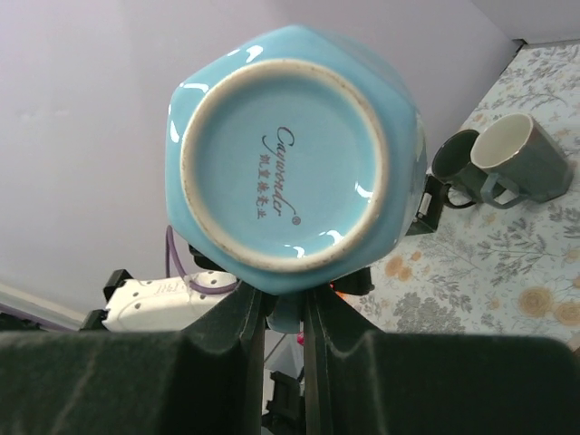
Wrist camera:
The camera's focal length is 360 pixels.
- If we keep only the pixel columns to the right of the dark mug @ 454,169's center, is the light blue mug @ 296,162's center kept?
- no
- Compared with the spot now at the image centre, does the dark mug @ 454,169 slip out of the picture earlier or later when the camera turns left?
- earlier
